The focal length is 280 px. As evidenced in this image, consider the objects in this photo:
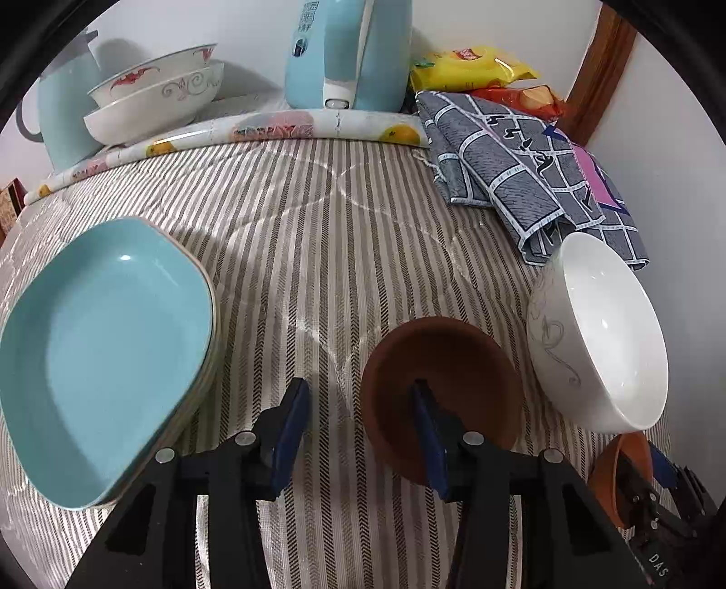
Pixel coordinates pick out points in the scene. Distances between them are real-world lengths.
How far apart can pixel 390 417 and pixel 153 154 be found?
0.324 m

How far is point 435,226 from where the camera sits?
18.9 cm

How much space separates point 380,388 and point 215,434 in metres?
0.080

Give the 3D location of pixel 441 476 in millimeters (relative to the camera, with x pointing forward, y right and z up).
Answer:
(68, 24, -47)

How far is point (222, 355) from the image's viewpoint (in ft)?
0.416

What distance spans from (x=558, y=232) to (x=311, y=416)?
0.249 m

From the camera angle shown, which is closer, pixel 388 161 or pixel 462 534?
pixel 462 534

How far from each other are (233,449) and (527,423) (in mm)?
147

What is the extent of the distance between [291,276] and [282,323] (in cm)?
2.9

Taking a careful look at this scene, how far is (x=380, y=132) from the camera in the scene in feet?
0.727

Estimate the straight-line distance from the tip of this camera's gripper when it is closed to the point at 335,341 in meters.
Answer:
0.026

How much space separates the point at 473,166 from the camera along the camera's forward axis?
0.562 ft

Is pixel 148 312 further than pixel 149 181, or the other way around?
pixel 149 181

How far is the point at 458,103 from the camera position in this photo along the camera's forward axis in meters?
0.187

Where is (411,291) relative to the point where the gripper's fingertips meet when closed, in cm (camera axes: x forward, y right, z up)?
(2.8, 3.1, 4.8)

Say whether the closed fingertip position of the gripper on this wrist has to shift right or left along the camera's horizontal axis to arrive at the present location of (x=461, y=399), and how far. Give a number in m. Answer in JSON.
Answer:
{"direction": "right", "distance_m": 0.049}

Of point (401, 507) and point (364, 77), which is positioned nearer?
point (401, 507)

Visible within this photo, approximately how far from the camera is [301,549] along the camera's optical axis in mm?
89

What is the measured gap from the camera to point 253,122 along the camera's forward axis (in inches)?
7.92

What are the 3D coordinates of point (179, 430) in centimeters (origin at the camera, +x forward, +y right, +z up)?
(8.7, -7.1, -4.6)

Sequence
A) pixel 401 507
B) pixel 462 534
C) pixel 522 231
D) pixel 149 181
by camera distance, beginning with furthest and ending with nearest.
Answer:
pixel 149 181
pixel 522 231
pixel 401 507
pixel 462 534

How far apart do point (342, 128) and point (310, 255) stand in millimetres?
149

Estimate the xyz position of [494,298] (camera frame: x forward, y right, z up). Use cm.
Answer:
(16.7, 8.9, 1.1)

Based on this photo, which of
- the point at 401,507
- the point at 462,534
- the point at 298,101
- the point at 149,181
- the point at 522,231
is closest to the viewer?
the point at 462,534

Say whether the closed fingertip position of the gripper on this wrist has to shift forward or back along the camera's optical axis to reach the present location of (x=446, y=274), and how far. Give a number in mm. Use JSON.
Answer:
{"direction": "forward", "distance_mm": 39}

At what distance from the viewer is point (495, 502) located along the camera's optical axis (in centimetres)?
4.9

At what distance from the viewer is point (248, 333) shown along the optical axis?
0.443 feet
